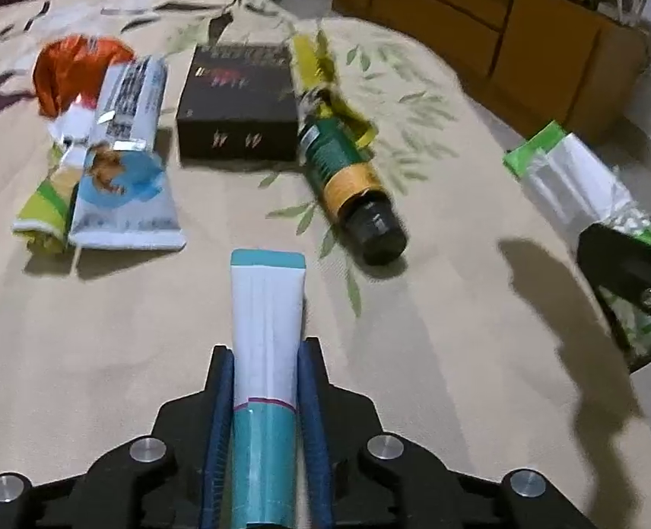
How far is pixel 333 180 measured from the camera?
176 mm

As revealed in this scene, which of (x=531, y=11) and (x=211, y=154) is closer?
(x=211, y=154)

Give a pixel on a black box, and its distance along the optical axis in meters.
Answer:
(239, 103), 0.198 meters

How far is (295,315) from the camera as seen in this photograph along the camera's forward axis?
5.10 inches

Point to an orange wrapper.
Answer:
(76, 72)

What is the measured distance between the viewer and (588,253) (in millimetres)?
131

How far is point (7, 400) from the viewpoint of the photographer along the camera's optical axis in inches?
4.47

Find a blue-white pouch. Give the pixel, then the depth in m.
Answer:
[125, 175], 0.162 m

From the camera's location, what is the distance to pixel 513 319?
0.538 feet

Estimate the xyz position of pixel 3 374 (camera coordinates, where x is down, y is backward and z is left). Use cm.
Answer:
(3.6, -11.9, 10.0)

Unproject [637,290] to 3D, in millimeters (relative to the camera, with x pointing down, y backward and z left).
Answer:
(8, -107, -86)

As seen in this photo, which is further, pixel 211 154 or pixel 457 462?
pixel 211 154

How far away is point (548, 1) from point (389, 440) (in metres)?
1.47

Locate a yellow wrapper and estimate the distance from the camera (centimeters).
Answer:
(309, 68), 23.3 centimeters

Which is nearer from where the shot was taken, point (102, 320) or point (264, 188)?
point (102, 320)

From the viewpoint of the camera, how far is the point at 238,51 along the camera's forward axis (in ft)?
0.78

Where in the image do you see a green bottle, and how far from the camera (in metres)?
(350, 183), 0.172 metres

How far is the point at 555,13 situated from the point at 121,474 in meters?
1.49

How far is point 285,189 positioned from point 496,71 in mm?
1492

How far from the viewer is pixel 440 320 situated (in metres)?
0.16

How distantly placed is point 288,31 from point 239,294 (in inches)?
10.08

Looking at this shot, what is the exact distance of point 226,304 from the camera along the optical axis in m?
0.15
